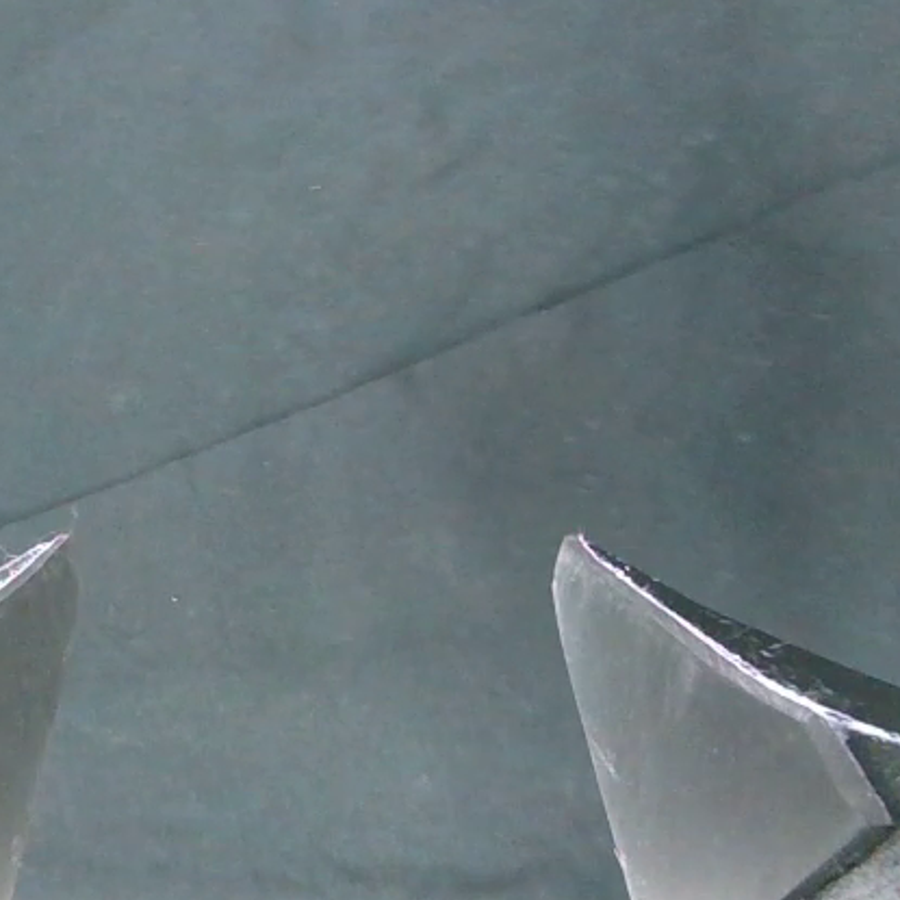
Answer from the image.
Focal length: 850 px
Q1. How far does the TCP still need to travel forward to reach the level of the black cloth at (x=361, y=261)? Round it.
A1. 11 cm

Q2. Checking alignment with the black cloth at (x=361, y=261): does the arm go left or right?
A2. right

